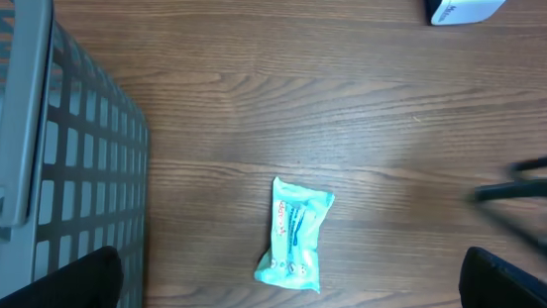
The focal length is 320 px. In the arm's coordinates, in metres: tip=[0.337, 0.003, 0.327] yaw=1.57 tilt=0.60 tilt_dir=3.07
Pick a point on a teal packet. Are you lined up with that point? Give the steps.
Teal packet: pixel (287, 269)
Going straight down, the gripper lands at: (272, 212)
Gap right in the picture ≈ 0.020 m
Gap up in the picture ≈ -0.068 m
Picture right, in the arm's axes = (cos(yaw), sin(yaw)) = (cos(1.57), sin(1.57)) = (0.001, 1.000)
Picture up, in the arm's axes = (-sin(yaw), cos(yaw)) = (-1.000, 0.001)
Move = gap right × picture right + gap up × picture up = 0.020 × (0.001, 1.000) + (-0.068) × (-1.000, 0.001) = (0.068, 0.020) m
Goal = tip + move = (0.337, 0.003) + (0.068, 0.020) = (0.405, 0.023) m
Length of the move = √(0.068² + 0.020²) = 0.071 m
Lined up (within 0.02 m)? 0.071 ≥ 0.02, so no
